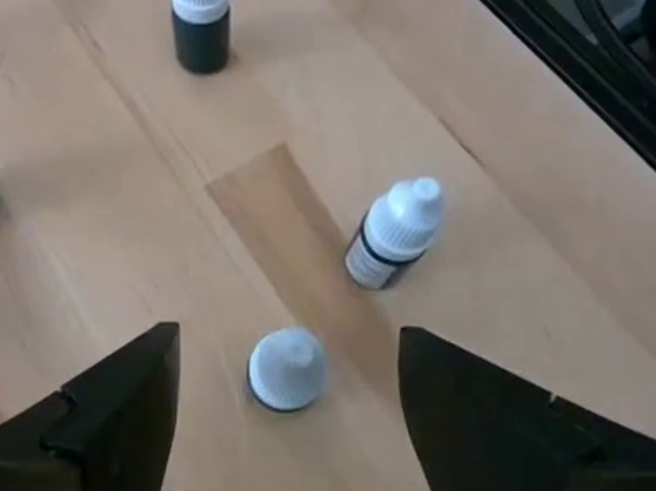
If the small white-capped bottle near column 403, row 220 were in the middle of the frame, which direction, right or left, would the camera turn to put the white cap near column 288, row 362 there instead? Left
Counting the small white-capped bottle near column 403, row 220 and the white cap near column 288, row 362, how many lie further right in the image than the white cap near column 288, row 362: none or one? One
